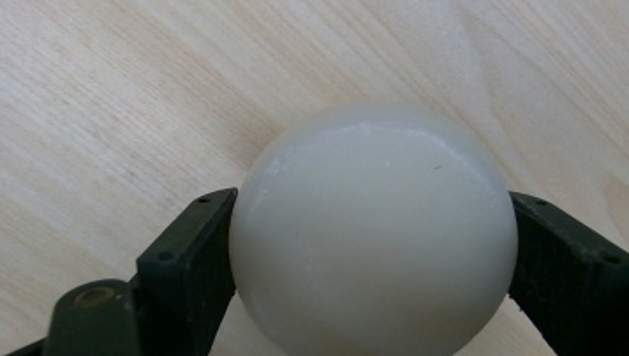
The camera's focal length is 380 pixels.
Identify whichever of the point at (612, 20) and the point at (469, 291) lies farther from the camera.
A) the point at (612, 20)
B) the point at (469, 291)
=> A) the point at (612, 20)
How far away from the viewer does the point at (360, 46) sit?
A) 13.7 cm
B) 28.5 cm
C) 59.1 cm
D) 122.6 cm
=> A) 13.7 cm
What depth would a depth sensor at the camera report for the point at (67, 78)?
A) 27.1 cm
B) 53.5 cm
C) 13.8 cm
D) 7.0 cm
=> C) 13.8 cm
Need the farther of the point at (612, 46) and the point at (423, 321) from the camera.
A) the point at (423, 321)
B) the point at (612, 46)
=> B) the point at (612, 46)
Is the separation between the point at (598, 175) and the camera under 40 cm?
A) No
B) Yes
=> B) Yes
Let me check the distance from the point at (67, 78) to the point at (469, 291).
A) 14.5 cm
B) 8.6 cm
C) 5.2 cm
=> A) 14.5 cm
